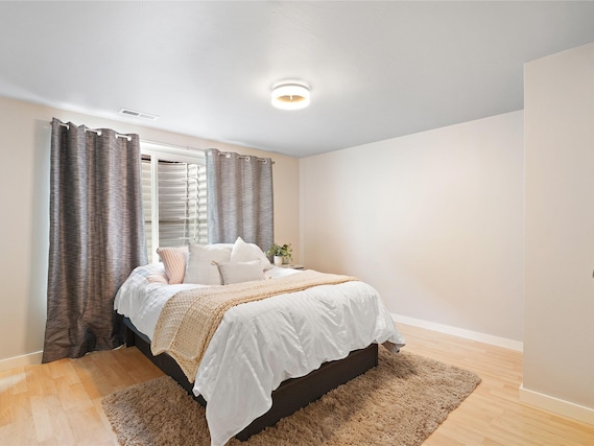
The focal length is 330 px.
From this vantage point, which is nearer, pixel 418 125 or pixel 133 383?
pixel 133 383

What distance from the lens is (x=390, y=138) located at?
4.26 meters

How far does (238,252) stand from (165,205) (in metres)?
1.15

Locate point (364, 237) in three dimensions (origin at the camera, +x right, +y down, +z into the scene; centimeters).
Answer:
(93, 20, 458)

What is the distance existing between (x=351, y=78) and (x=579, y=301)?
2.16 metres

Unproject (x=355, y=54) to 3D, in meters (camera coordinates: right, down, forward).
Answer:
(0.38, -1.11, 2.18)

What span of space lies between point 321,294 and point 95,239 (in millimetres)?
2287

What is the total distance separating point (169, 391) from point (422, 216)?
3231 mm

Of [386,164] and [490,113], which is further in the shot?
[386,164]

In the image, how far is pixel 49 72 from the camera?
2304 mm

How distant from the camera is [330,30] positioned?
192 centimetres

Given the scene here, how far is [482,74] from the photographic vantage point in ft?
8.28

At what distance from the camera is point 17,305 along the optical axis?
2.81m

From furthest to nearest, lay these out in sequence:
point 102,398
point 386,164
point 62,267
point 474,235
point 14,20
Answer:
point 386,164, point 474,235, point 62,267, point 102,398, point 14,20

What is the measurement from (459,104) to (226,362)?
3.01 meters

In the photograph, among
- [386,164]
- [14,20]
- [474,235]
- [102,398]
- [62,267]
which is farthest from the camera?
[386,164]

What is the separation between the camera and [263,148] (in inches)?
186

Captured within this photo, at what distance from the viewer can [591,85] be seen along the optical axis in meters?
2.16

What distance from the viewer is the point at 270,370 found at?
1.93m

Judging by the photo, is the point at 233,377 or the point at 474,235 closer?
the point at 233,377

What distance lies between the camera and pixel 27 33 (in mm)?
1844

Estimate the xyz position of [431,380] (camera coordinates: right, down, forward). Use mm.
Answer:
(1066, 1253, 2655)

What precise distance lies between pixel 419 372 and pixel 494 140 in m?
2.45
